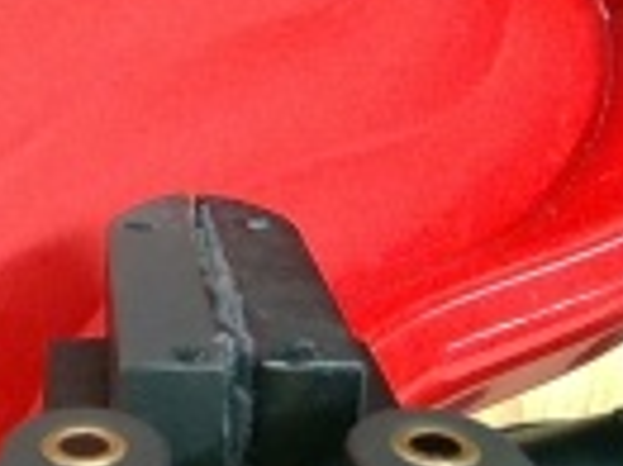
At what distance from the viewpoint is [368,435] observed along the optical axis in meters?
0.076

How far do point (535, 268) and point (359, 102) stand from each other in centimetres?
3.8

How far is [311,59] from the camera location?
15.6cm

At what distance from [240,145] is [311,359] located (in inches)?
2.76

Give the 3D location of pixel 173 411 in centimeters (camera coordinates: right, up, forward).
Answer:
(-1.0, -1.3, 7.7)

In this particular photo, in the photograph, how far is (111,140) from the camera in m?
0.137

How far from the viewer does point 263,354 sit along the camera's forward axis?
8.0cm

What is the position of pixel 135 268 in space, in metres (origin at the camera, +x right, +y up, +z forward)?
(-0.016, -0.003, 0.091)

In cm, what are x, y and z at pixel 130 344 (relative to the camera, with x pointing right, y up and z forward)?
(-1.4, -0.9, 7.9)

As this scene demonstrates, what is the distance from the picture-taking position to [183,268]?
9.2 cm

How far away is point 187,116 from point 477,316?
0.051m

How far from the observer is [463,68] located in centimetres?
16.7

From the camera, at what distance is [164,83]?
0.144 metres

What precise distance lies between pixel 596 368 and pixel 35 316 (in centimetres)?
48.7

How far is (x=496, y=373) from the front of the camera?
119 millimetres

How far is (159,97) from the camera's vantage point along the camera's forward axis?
0.142 meters

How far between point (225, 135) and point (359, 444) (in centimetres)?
7.7

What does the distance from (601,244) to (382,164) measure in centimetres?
3.1
